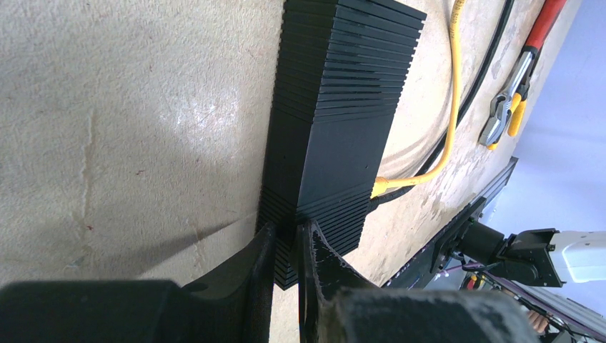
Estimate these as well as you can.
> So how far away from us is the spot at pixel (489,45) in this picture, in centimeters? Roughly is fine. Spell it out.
Thirty centimetres.
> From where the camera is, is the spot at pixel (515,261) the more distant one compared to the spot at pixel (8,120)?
Yes.
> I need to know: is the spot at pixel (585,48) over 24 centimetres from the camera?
Yes.
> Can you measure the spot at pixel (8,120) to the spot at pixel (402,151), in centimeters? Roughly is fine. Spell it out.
Twenty-four centimetres.
